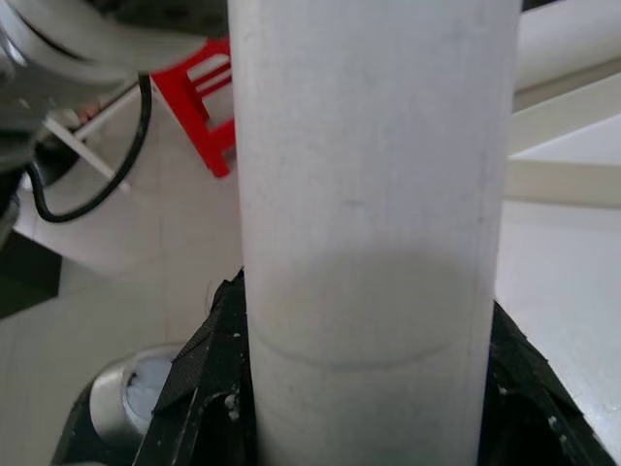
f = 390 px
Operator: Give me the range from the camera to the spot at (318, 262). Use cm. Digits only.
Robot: 5.4
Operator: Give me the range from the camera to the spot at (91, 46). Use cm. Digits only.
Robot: 12.3
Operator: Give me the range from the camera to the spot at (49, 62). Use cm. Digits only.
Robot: 14.4
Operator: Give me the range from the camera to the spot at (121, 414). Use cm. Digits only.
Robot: 30.0
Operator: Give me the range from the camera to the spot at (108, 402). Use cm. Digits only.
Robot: 30.4
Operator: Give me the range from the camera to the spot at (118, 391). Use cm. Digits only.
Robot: 30.7
